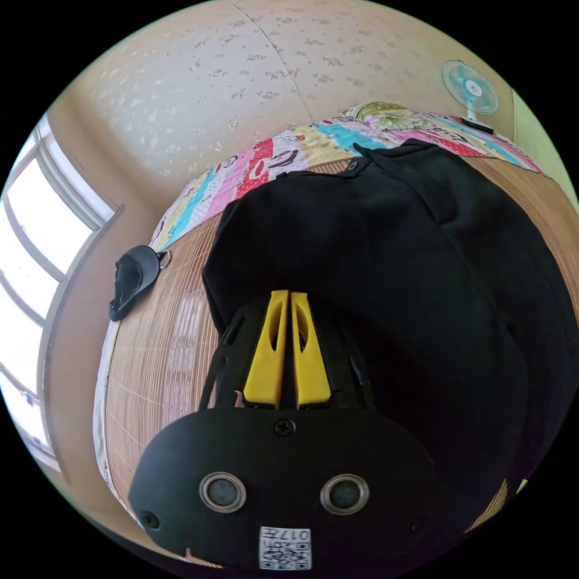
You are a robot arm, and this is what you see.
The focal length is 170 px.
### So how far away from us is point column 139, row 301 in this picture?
35.0 centimetres.

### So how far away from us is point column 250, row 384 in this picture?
6.4 centimetres.

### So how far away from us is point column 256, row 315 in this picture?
9.9 centimetres.

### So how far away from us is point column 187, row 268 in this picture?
31.2 centimetres.

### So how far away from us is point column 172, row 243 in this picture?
43.6 centimetres.

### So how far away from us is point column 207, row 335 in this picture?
20.1 centimetres.

